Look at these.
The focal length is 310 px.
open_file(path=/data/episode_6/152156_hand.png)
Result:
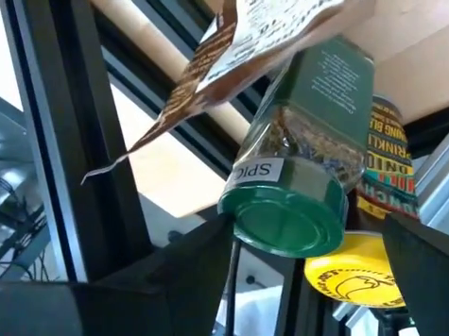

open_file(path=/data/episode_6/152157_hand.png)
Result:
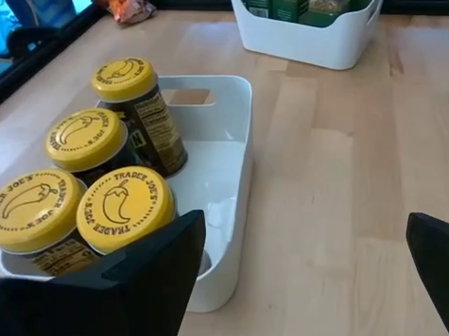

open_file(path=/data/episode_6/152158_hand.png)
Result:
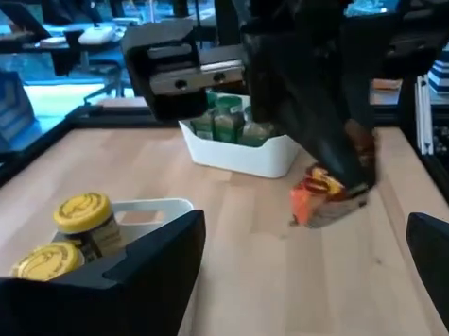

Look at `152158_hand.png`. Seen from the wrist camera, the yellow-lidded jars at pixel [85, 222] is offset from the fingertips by 7.1 inches to the left.
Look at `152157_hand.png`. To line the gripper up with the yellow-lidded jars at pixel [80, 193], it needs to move 4.6 inches to the left.
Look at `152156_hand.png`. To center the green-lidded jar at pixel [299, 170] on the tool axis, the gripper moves 0.0 inches to the left and 0.9 inches up.
